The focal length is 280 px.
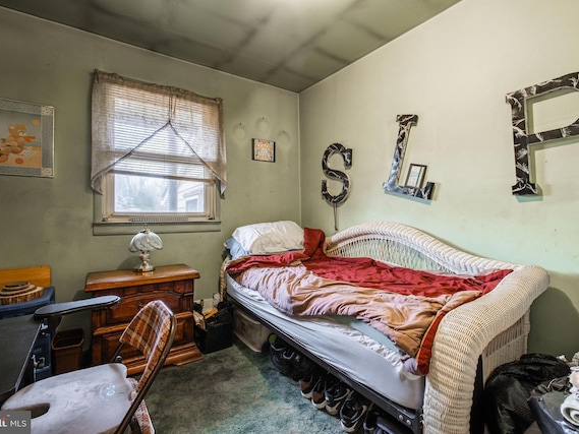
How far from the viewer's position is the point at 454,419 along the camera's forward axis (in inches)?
37.7

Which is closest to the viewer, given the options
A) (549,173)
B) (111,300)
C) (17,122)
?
(111,300)

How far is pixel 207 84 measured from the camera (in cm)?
298

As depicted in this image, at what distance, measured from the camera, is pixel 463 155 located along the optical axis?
6.82ft

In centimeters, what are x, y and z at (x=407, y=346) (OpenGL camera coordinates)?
(44, -49, -105)

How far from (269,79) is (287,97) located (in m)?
0.38

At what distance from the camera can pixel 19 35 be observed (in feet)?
7.01

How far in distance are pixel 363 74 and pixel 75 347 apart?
343 centimetres

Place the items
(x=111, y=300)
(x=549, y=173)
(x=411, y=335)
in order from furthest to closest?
(x=549, y=173)
(x=111, y=300)
(x=411, y=335)

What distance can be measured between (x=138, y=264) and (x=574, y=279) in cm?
320

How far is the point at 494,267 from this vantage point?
1809 millimetres

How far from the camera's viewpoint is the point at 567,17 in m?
1.61

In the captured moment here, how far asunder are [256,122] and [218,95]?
518mm

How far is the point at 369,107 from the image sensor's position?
276 cm

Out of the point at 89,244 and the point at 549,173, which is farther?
the point at 89,244

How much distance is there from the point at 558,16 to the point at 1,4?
3.81 metres

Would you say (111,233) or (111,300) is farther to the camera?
(111,233)

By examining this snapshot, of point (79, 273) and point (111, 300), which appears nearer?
point (111, 300)

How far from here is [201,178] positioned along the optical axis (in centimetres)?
293

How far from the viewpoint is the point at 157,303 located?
1.23 meters

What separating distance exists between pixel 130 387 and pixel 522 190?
7.75 ft

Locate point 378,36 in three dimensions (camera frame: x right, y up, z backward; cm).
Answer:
(79, 161, -247)

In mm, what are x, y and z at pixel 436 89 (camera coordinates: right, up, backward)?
(1181, 1026, -2244)
